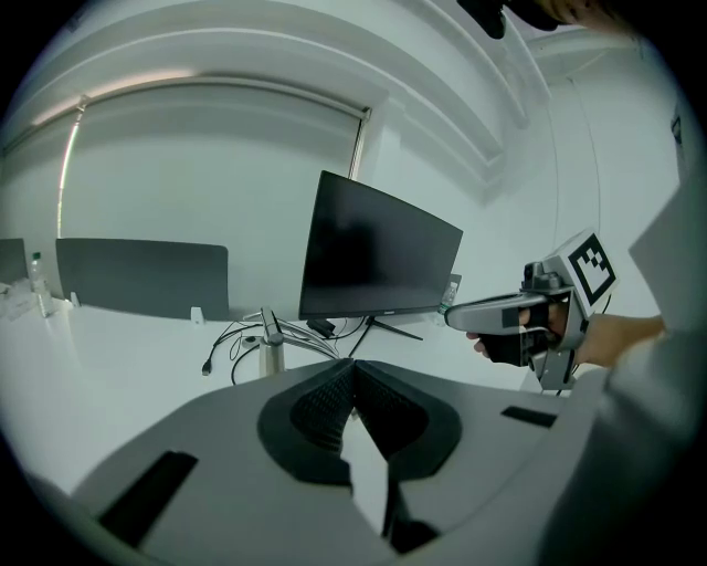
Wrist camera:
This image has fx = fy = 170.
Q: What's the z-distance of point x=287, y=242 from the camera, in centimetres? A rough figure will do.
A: Roughly 71 cm
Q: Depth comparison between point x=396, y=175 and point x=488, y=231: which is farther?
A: Point x=488, y=231
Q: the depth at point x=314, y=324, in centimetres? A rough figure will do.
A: Roughly 53 cm
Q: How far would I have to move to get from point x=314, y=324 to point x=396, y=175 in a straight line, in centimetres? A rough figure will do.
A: Roughly 69 cm
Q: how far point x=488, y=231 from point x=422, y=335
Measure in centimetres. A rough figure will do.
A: Roughly 94 cm
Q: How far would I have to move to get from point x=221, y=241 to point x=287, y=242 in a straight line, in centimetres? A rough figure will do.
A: Roughly 29 cm
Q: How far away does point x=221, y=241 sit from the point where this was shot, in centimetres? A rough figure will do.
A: Roughly 58 cm
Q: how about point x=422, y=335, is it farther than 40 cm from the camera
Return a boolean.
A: True
